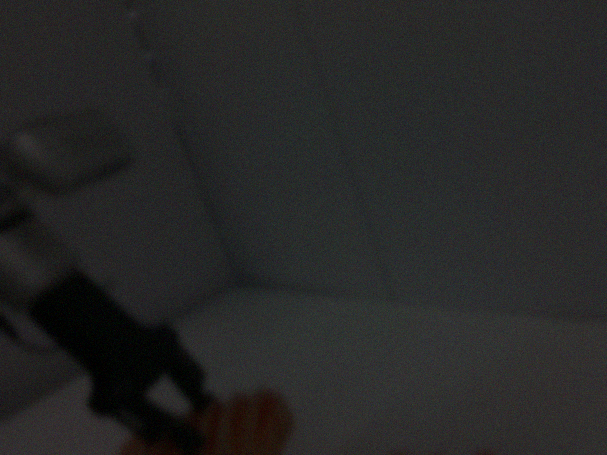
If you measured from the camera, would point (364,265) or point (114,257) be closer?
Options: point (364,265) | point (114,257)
point (364,265)
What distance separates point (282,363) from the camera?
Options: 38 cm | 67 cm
67 cm
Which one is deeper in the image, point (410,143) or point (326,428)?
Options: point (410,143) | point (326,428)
point (410,143)
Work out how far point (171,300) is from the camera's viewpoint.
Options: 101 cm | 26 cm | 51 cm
101 cm
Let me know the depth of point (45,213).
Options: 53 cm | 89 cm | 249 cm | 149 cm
89 cm
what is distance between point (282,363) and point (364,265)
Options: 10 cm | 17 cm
17 cm
